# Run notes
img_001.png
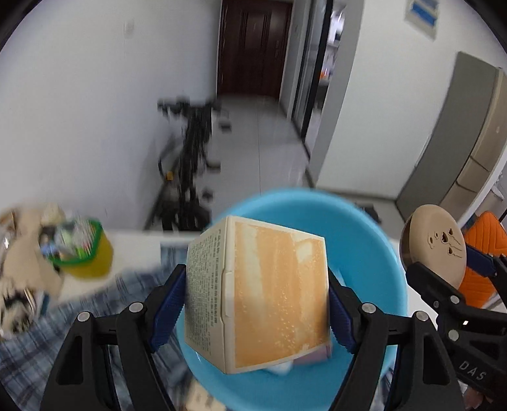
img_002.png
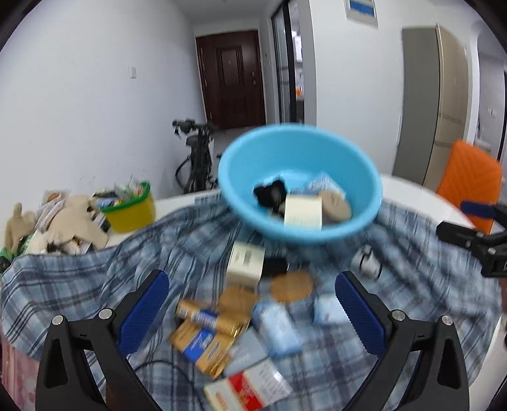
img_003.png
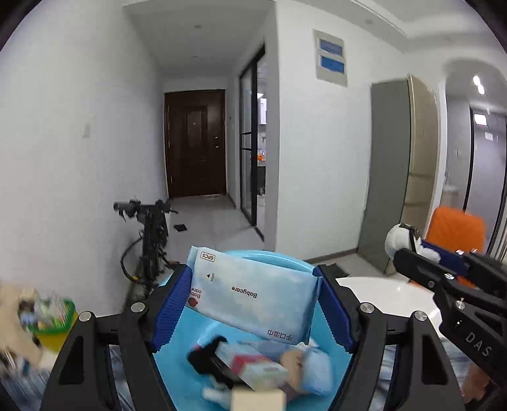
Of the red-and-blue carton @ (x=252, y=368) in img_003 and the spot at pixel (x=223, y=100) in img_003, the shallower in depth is the red-and-blue carton @ (x=252, y=368) in img_003.
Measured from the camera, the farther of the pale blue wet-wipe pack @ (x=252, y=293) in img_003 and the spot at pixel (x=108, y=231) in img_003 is the spot at pixel (x=108, y=231) in img_003.
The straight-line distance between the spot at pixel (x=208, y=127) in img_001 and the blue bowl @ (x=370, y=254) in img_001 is 221 cm.
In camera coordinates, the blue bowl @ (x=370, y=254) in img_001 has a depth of 26 cm.
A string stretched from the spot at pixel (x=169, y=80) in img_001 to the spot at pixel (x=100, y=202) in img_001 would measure 111 cm.
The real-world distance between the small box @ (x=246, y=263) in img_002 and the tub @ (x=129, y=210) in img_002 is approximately 31 cm.
